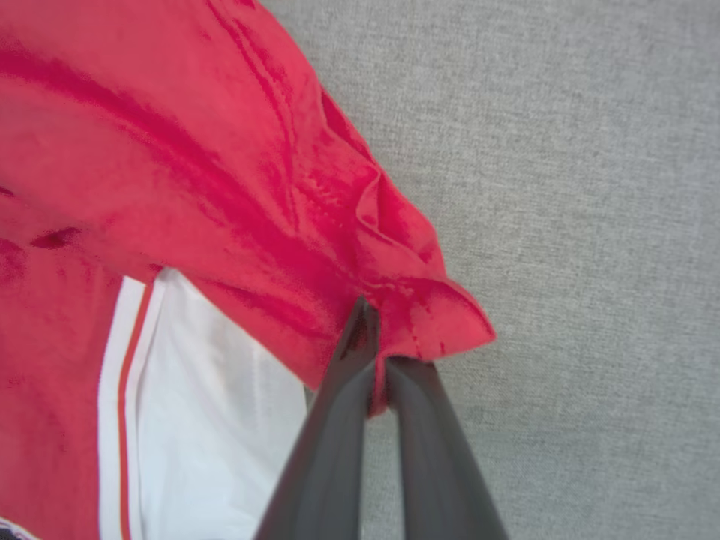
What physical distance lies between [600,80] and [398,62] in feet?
0.23

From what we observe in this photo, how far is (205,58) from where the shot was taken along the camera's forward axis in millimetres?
122

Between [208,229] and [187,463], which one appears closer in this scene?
[208,229]

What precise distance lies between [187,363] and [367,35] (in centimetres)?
13.5

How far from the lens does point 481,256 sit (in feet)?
0.43

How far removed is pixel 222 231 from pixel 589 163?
0.424ft

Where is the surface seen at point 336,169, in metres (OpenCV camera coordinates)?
(-0.008, -0.032, 0.118)

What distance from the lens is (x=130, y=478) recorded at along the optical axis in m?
0.15

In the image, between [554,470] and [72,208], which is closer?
[72,208]

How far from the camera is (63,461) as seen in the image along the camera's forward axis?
0.486 ft

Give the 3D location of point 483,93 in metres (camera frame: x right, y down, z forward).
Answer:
(0.043, -0.062, 0.126)

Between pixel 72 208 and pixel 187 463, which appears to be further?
pixel 187 463

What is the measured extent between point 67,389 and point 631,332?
0.717 feet

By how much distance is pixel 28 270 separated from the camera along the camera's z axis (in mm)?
138

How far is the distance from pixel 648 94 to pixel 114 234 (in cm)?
19.0

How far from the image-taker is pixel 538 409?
0.448 feet

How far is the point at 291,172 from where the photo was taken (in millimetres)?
121

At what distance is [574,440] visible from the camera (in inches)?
5.42

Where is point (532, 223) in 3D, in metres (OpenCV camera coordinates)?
(0.062, -0.017, 0.129)

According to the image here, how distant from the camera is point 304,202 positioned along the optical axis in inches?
4.72

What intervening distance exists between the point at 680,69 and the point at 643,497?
0.537 ft
